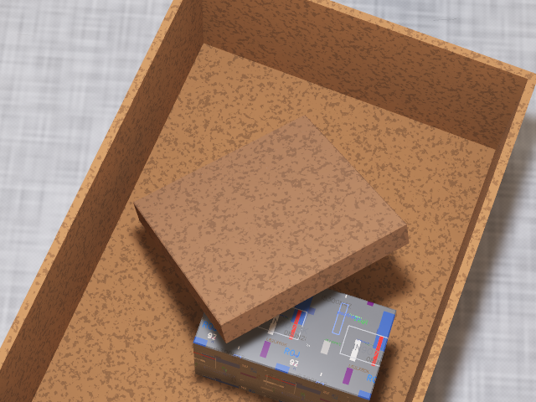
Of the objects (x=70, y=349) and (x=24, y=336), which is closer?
(x=24, y=336)

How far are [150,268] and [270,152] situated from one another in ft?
0.43

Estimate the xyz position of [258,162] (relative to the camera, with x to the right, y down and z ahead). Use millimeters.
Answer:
(-7, -27, 917)

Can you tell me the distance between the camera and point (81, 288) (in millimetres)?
948

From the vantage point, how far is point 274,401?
0.93 meters

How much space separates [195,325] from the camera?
0.95 m

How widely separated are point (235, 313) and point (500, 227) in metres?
0.27

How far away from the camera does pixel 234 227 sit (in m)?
0.88

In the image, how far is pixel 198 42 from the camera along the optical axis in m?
1.03

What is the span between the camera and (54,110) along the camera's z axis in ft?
3.35

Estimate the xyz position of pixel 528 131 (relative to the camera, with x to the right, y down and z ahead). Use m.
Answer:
(0.206, -0.055, 1.027)

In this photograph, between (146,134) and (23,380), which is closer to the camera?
(23,380)

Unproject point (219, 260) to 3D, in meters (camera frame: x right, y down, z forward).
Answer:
(-0.032, 0.040, 0.860)

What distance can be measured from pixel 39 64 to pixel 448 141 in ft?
1.08

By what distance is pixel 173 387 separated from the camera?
3.066ft

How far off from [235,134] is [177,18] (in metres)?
0.12

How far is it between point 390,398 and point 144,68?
294 millimetres

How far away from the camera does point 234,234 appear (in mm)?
874

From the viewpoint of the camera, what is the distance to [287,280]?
2.753 feet

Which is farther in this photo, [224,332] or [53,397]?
[53,397]

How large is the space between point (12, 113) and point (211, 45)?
0.17m
